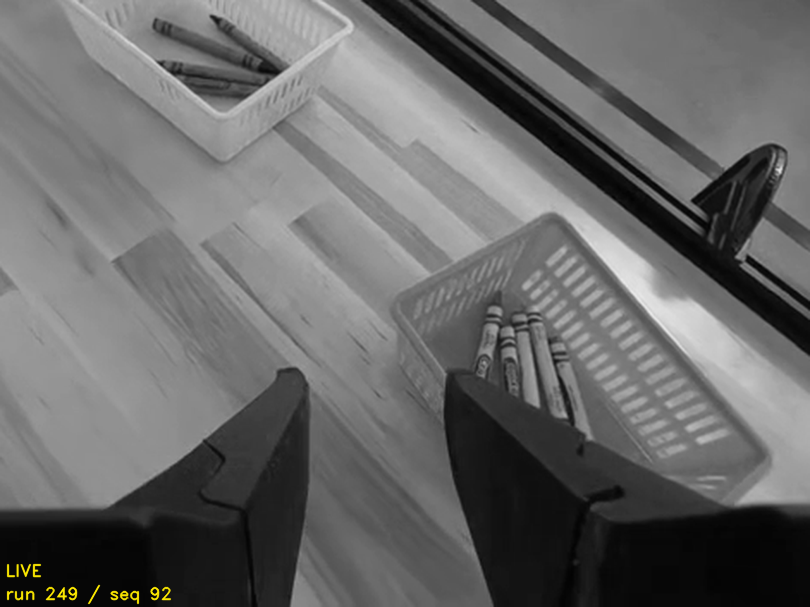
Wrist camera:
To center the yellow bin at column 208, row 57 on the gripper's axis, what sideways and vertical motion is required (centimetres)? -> left by 9.6 centimeters, up by 7.6 centimeters
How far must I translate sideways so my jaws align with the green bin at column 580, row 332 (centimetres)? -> right by 12.4 centimeters
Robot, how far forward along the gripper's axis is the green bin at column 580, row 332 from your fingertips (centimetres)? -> 18.1 centimeters
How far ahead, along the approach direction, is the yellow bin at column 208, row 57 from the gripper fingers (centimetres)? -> 31.7 centimeters
